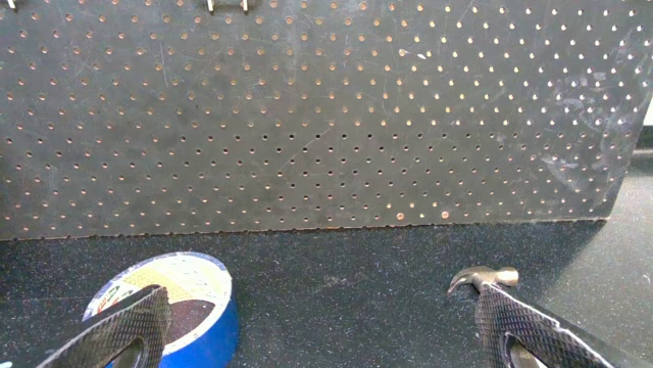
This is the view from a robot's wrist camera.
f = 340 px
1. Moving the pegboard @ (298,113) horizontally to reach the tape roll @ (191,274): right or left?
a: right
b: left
b
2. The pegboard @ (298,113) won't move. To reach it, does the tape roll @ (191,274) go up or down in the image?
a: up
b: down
a
